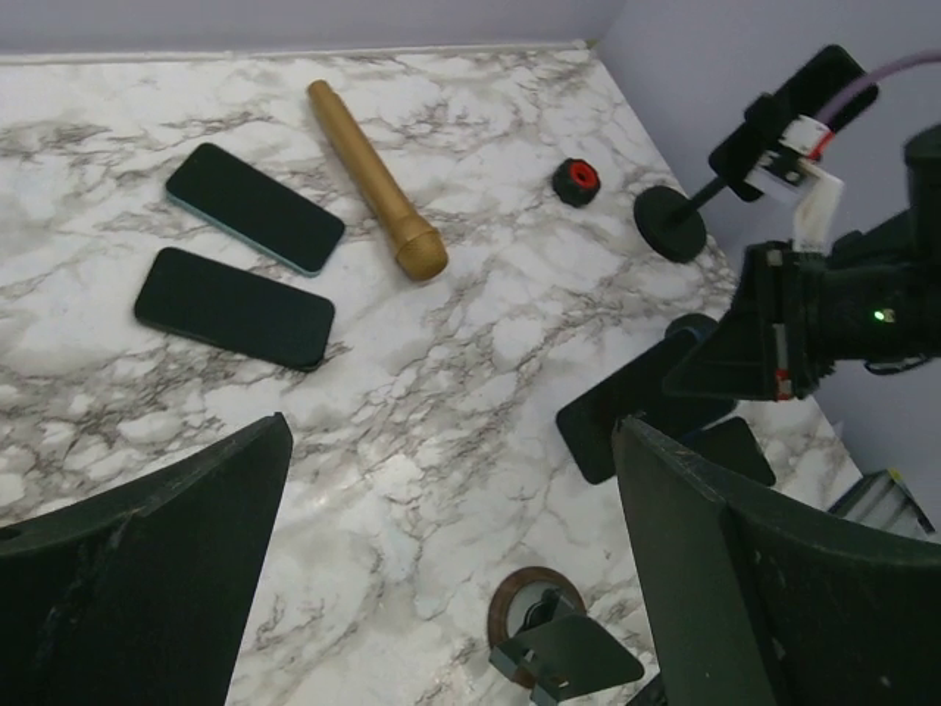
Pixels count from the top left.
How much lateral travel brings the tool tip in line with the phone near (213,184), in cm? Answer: 22.1 to the left
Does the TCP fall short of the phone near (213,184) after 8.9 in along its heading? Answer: yes
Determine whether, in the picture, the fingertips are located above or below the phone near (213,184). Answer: below
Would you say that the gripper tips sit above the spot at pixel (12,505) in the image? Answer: yes
